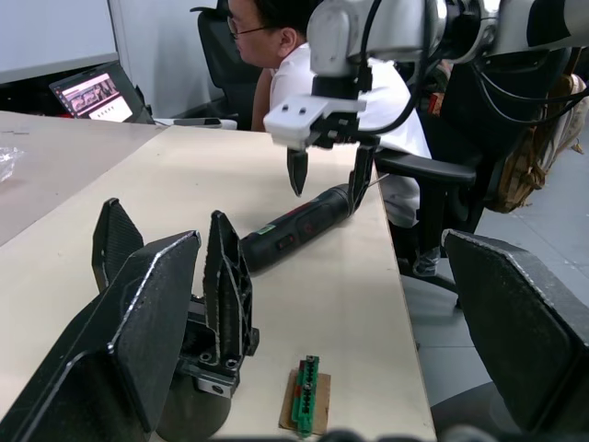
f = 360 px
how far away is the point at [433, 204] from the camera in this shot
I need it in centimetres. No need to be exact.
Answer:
89 cm.
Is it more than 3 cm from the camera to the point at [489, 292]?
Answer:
Yes.
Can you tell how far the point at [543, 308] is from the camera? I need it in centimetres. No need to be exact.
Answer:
6 cm.
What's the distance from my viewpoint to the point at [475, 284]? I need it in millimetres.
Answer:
84 mm.
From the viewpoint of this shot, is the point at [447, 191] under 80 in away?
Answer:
Yes.
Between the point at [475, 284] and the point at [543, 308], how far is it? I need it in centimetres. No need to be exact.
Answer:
2 cm.
